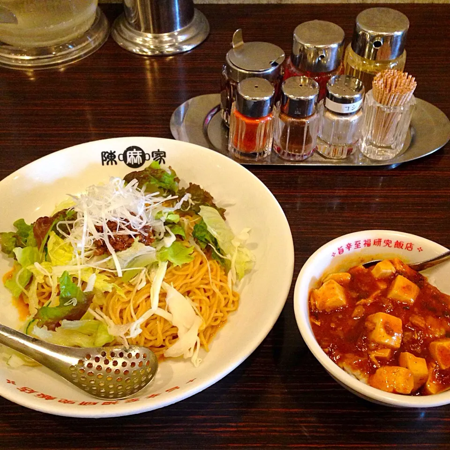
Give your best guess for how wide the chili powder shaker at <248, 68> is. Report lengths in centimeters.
6.4 centimeters.
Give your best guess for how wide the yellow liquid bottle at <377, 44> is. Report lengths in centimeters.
6.1 centimeters.
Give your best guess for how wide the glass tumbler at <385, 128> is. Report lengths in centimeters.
4.5 centimeters.
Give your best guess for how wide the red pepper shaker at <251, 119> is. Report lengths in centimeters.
4.1 centimeters.
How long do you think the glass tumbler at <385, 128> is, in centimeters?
7.4 centimeters.
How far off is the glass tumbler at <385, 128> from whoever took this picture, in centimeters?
68.1 centimeters.
